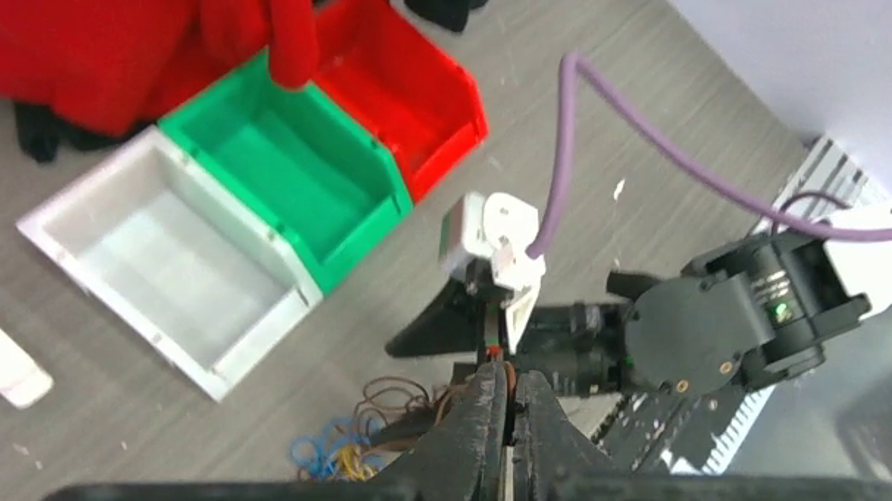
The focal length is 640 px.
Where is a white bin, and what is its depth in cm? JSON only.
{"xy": [146, 231], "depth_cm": 54.0}
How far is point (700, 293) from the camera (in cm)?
29.4
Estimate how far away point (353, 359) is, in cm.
57.3
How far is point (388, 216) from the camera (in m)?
0.58
